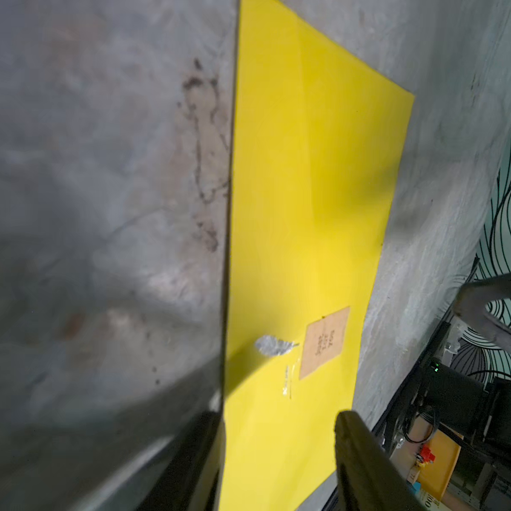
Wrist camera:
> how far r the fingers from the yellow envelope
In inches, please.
3.8 inches
